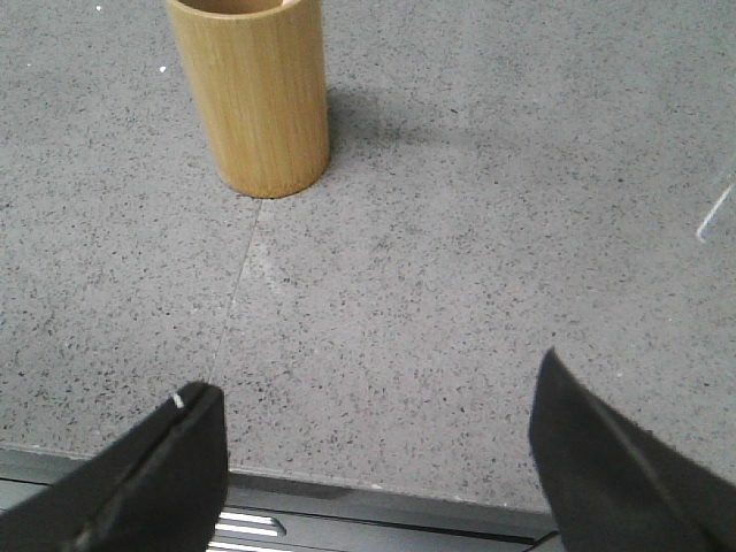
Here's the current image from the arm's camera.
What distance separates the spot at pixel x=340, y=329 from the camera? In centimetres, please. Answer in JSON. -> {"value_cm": 32.4}
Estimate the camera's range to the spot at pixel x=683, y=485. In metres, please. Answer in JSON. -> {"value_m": 0.073}
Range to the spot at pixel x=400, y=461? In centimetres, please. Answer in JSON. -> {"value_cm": 28.3}
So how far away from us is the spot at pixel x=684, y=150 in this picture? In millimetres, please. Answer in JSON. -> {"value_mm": 399}
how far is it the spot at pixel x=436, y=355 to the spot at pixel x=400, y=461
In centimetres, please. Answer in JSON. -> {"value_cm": 6.1}
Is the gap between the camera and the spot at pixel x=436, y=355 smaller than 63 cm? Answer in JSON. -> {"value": true}
